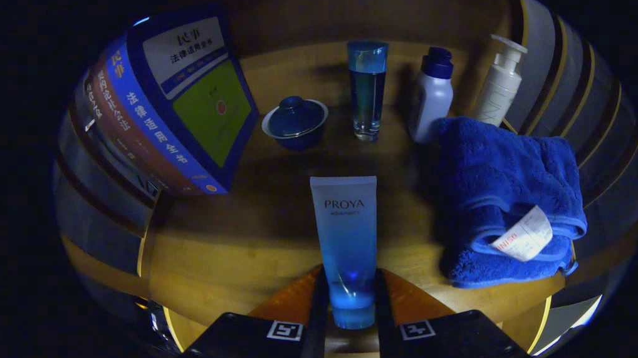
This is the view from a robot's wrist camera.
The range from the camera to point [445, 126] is 0.144m.
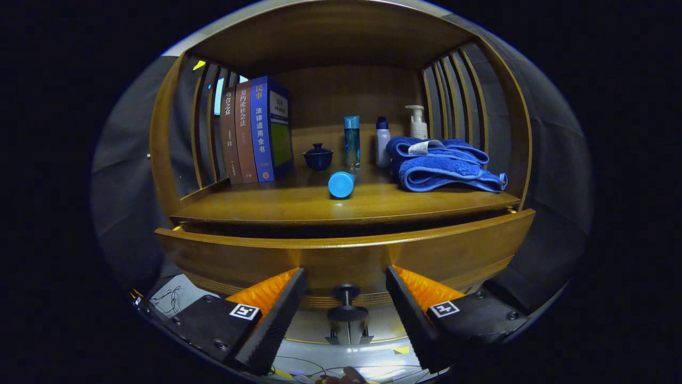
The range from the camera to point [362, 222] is 0.160m.
